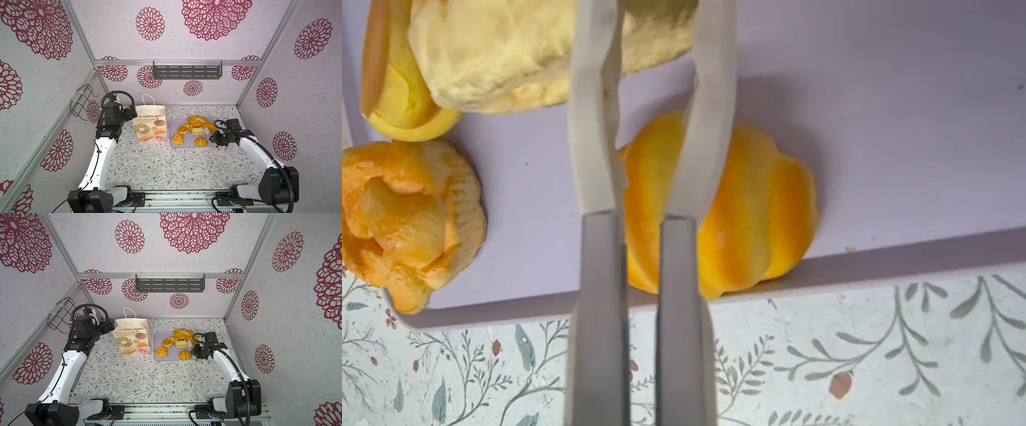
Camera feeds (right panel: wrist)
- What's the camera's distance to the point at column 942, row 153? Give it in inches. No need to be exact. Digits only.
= 7
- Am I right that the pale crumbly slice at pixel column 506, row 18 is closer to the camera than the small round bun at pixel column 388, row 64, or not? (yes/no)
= yes
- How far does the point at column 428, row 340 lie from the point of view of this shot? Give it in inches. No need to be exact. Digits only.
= 13
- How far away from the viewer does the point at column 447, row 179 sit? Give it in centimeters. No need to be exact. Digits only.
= 26
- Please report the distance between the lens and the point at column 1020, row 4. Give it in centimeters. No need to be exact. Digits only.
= 16
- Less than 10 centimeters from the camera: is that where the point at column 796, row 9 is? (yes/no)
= no
